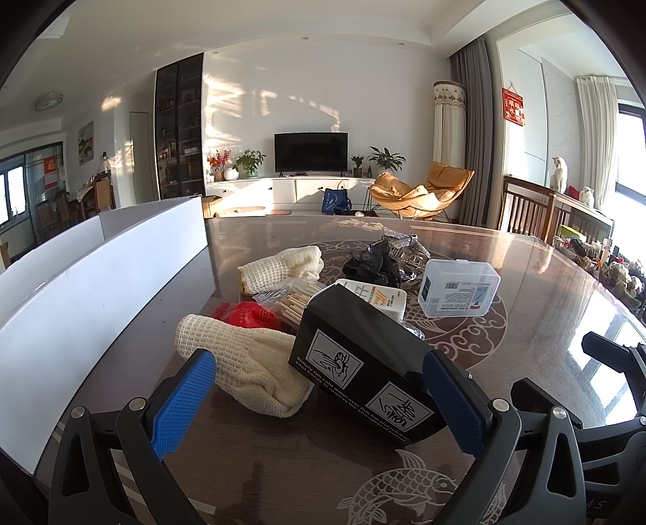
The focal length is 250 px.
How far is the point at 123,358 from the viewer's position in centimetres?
18.8

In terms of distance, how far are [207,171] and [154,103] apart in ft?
4.72

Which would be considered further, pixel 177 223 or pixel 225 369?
pixel 177 223

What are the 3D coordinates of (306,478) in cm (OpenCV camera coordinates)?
(-0.7, 11.8, 11.6)

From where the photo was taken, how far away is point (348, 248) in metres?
0.43

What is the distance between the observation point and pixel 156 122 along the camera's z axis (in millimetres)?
2399

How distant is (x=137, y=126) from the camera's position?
2.98 metres

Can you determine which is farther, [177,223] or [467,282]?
[177,223]

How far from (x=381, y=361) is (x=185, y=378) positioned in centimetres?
8.7

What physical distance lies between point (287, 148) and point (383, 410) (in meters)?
3.04

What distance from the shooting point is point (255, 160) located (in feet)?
8.99

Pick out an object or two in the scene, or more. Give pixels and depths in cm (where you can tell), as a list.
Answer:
- cream glove (250, 368): 14.1 cm
- black box (363, 364): 11.8 cm
- red packet (243, 315): 19.5 cm
- white container (81, 283)

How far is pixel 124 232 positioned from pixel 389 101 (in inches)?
123.30

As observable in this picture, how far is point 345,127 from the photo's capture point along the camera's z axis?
253.1 centimetres

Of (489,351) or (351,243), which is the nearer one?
(489,351)

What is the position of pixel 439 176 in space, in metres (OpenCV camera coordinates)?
(1.148, -0.988, 1.999)

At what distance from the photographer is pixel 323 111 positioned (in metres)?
2.46

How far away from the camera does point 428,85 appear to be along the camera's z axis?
82.87 inches
